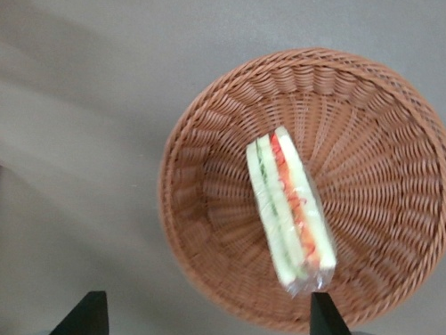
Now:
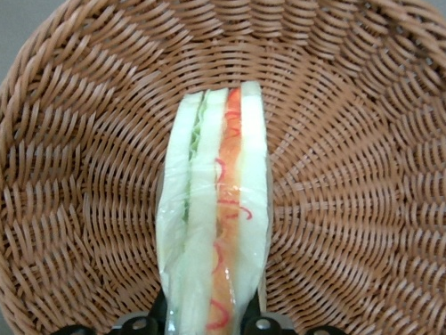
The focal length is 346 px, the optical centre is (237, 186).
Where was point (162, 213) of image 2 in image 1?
[263, 215]
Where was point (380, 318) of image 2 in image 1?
[400, 237]
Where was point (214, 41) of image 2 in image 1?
[258, 105]
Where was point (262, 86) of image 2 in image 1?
[292, 122]
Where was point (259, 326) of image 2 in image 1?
on the gripper
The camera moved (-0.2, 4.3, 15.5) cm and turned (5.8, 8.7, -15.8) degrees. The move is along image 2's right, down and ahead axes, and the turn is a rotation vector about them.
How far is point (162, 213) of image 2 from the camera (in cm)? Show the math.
In image 1: (263, 215)
Lens distortion: small
Without the rotation = (263, 215) rotated by (-5.8, -8.7, 15.8) degrees = (197, 249)
Parallax in y = 249 − 213 = 36 px
Pixels from centre = 249 − 186 = 63 px
Depth = (focal length × move down − pixels from centre × move ahead) ÷ parallax = (346 × 4.3 − 63 × 15.5) ÷ 36 = (1487.8 − 976.5) ÷ 36 = 511.3 ÷ 36 = 14.2 cm
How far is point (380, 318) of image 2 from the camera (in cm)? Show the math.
In image 1: (400, 237)
Lens distortion: small
Without the rotation = (400, 237) rotated by (-5.8, -8.7, 15.8) degrees = (320, 304)
Parallax in x = 320 − 380 = -60 px
Pixels from centre = 320 − 237 = 83 px
Depth = (focal length × move right − pixels from centre × move ahead) ÷ parallax = (346 × (-0.2) − 83 × 15.5) ÷ (-60) = (-69.2 − 1286.5) ÷ (-60) = -1355.7 ÷ (-60) = 22.6 cm
